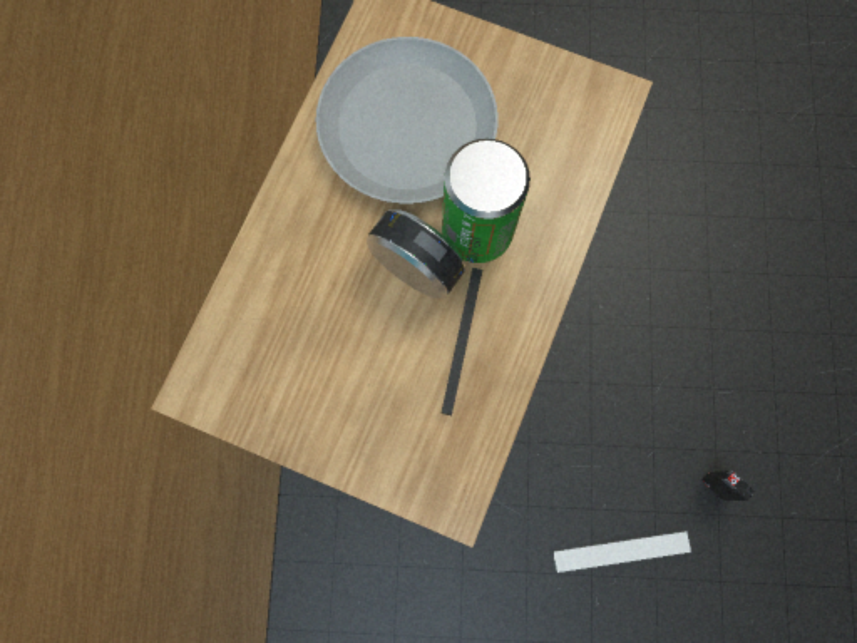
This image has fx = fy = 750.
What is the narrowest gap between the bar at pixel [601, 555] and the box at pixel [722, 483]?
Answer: 42 mm
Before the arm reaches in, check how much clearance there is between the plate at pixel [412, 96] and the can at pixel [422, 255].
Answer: 24 mm
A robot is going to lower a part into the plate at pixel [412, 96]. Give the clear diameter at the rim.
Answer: 164 mm
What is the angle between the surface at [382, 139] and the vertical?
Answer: 90 degrees
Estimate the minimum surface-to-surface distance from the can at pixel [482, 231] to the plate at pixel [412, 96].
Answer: 5 mm
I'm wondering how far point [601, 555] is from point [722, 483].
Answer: 115 mm
